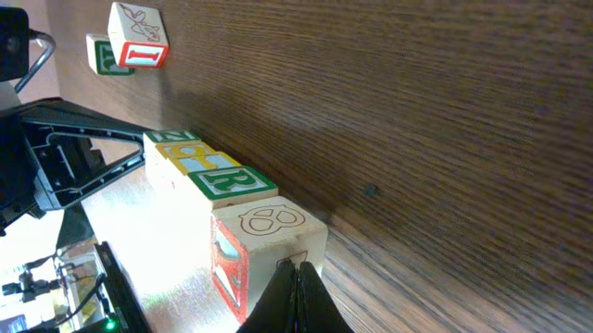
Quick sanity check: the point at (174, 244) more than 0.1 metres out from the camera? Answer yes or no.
yes
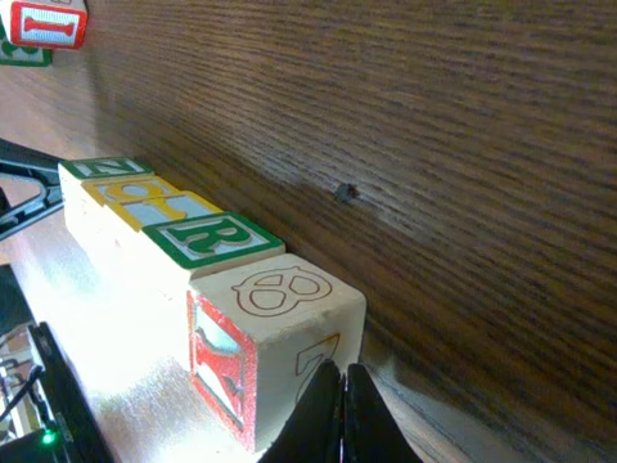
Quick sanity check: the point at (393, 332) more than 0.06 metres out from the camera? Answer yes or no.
yes
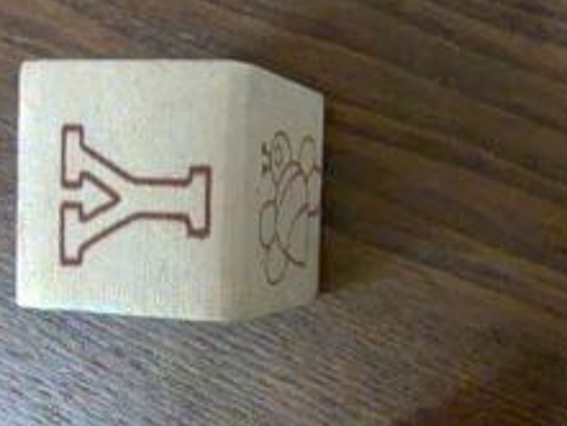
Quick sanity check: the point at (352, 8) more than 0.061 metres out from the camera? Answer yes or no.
yes
